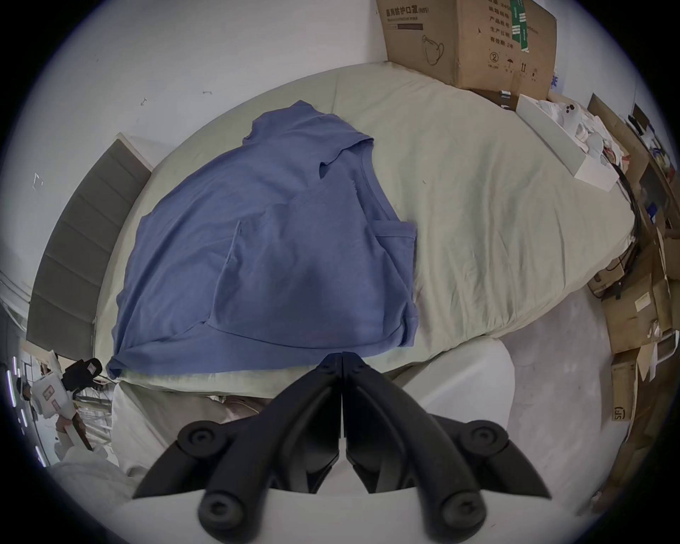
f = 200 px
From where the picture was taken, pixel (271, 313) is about 20cm away.
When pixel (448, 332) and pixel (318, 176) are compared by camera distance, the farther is pixel (318, 176).
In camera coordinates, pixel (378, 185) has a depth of 24cm.
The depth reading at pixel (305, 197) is 26cm.
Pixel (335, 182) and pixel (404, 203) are 10cm apart.
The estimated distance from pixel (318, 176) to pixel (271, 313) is 20cm.
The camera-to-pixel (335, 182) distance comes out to 25cm.
